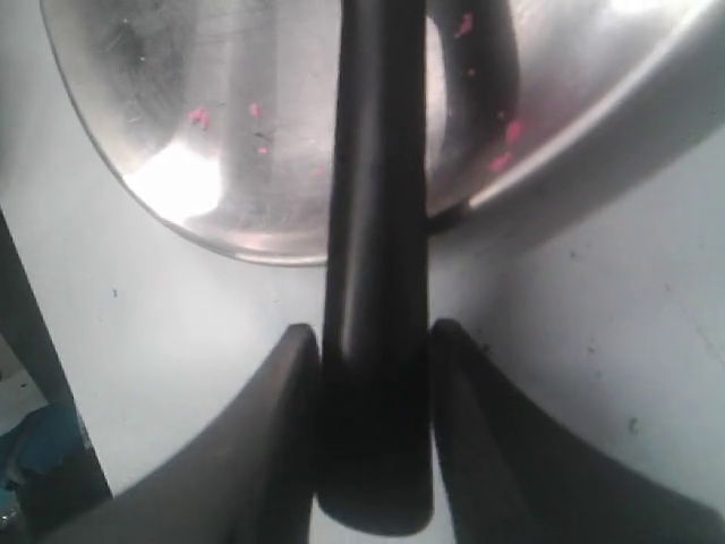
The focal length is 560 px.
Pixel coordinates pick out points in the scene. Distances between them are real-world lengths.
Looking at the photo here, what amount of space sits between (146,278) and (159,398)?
46mm

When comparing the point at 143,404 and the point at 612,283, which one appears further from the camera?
the point at 143,404

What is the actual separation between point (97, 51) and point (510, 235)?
0.539 ft

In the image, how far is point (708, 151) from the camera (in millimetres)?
94

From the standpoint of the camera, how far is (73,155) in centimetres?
25.0

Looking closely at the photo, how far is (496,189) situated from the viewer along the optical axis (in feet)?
0.347

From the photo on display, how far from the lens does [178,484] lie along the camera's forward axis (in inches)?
2.95

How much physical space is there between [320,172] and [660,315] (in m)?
0.083

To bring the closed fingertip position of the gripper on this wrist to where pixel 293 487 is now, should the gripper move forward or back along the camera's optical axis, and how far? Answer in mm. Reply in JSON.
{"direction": "back", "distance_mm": 23}

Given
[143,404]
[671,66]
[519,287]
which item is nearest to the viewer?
[671,66]

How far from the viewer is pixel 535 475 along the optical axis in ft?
0.224

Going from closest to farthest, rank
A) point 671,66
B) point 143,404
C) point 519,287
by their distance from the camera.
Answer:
1. point 671,66
2. point 519,287
3. point 143,404

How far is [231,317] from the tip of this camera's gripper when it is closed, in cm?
7.4

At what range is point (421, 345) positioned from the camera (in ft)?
0.334

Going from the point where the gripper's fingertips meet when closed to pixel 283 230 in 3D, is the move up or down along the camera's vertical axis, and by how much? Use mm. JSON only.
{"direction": "up", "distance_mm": 37}

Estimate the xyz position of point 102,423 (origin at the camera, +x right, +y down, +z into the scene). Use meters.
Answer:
(-0.112, 0.078, 0.244)

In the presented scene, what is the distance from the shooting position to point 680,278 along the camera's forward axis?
0.323 feet

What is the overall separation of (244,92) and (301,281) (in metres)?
0.057

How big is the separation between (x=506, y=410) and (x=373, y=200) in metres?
0.043

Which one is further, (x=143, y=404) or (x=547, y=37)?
(x=143, y=404)

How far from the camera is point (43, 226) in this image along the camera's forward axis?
275 millimetres

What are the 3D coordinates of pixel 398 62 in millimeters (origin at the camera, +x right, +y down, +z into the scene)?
(7, -34, 107)

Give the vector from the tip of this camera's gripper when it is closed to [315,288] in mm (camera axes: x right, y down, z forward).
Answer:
(-14, -21, 36)

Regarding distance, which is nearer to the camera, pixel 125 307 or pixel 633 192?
pixel 633 192

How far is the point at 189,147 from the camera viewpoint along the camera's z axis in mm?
176

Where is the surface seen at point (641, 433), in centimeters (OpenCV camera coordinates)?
(5.2, 3.5, 10.4)

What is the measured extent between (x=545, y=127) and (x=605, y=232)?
0.076 ft
